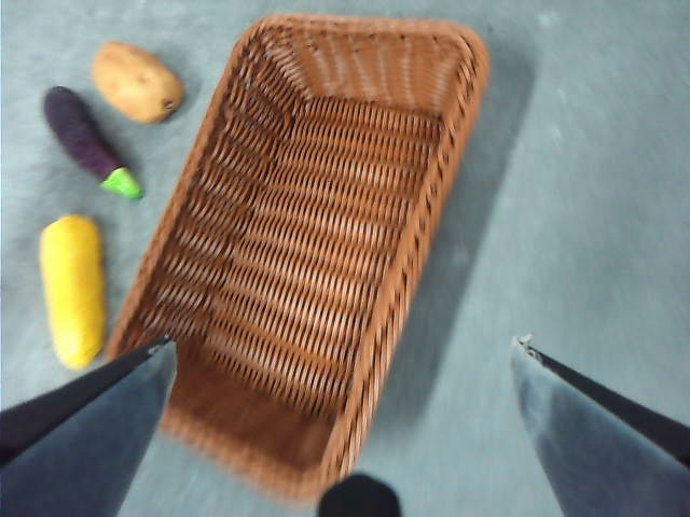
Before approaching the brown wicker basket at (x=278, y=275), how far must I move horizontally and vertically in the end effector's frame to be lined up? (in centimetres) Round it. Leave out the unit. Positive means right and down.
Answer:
[-5, 7]
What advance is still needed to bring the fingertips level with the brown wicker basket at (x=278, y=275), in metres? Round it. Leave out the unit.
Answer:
0.21
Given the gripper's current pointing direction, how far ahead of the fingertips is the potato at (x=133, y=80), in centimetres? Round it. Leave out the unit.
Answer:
33
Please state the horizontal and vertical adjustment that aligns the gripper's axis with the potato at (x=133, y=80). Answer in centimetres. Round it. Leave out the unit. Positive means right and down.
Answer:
[-19, -6]
